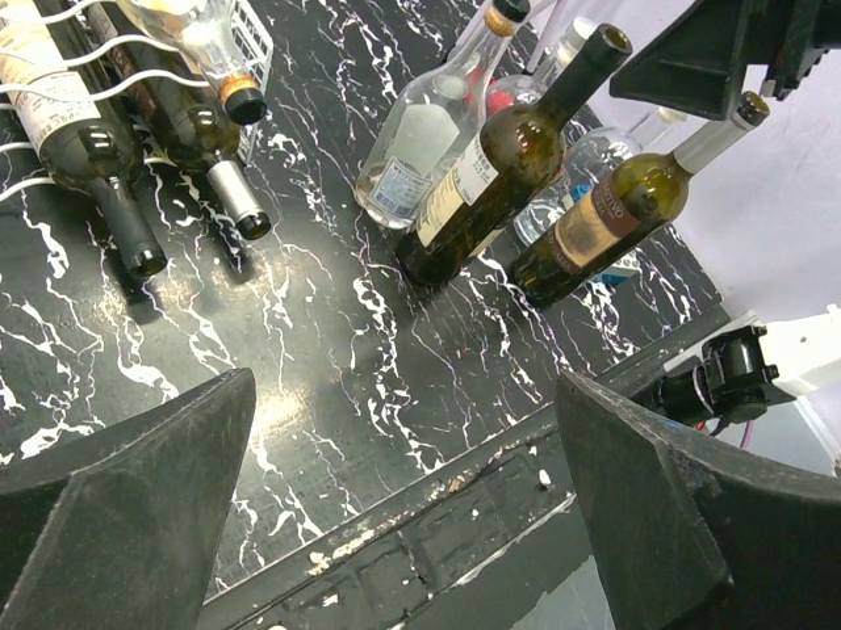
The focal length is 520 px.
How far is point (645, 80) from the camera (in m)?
0.312
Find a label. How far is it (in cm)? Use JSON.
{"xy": [594, 226], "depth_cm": 50.5}
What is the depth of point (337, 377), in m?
0.472
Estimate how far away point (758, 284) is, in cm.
77.1
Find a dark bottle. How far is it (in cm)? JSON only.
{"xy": [191, 127], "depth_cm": 44.3}
